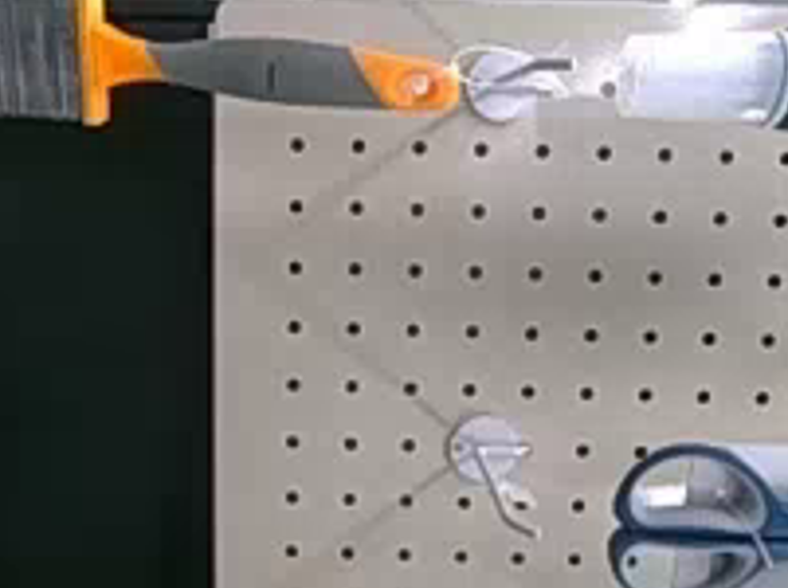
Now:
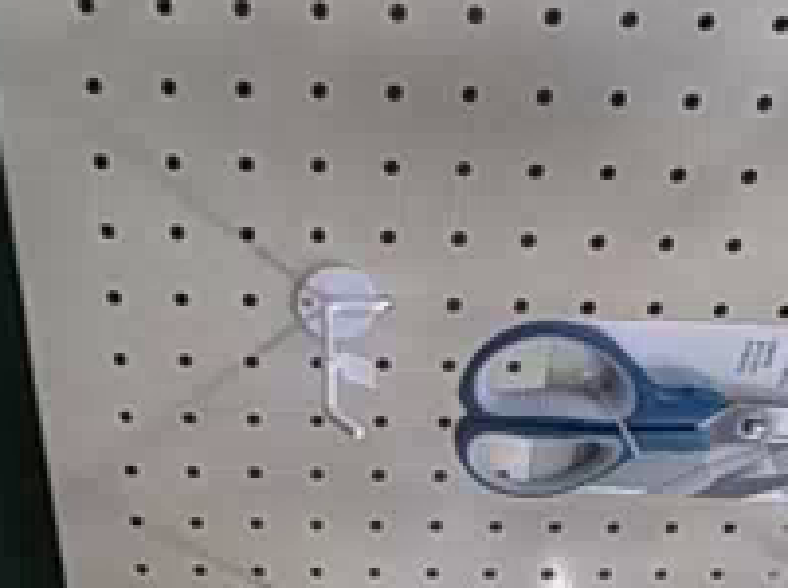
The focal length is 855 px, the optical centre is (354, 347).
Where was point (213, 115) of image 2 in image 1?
[389, 291]
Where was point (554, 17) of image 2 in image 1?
[662, 217]
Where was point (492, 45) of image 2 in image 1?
[613, 238]
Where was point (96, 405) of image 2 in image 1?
[266, 540]
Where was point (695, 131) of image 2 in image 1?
[779, 305]
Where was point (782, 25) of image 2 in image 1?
out of view
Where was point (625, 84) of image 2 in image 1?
[720, 268]
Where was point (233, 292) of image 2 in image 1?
[395, 438]
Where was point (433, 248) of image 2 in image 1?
[565, 402]
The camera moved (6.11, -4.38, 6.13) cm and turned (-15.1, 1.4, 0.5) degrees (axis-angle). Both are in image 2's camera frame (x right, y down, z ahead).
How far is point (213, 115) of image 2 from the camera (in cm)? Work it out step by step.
In image 1: (389, 291)
Lens distortion: small
Without the rotation = (389, 291) rotated by (15.1, -1.4, -0.5) degrees = (368, 55)
Disparity in x = 368 - 213 = 155 px
Pixels from centre = 368 - 354 = 14 px
Depth = (focal length * move right - pixels from centre * move ahead) / disparity = (855 * 6.11 - 14 * 6.13) / 155 = (5224.05 - 85.82) / 155 = 5138.23 / 155 = 33.1 cm
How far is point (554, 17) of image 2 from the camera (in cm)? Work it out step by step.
In image 1: (662, 217)
Lens distortion: small
Without the rotation = (662, 217) rotated by (15.1, -1.4, -0.5) degrees = (660, -30)
Disparity in x = 660 - 554 = 106 px
Pixels from centre = 660 - 354 = 306 px
Depth = (focal length * move right - pixels from centre * move ahead) / disparity = (855 * 6.11 - 306 * 6.13) / 106 = (5224.05 - 1875.78) / 106 = 3348.27 / 106 = 31.6 cm
